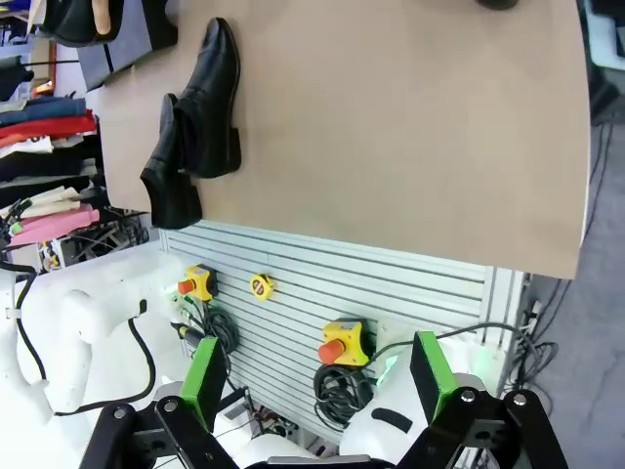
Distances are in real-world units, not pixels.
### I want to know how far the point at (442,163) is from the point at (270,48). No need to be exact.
approx. 31 centimetres

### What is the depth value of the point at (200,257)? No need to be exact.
approx. 100 centimetres

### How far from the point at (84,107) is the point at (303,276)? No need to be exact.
approx. 169 centimetres

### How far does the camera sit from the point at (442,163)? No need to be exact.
approx. 38 centimetres

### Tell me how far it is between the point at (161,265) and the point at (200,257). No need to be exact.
approx. 16 centimetres

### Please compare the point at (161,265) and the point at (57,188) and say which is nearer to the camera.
the point at (161,265)

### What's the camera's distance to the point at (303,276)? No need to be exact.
approx. 76 centimetres

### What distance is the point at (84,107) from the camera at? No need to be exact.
approx. 158 centimetres

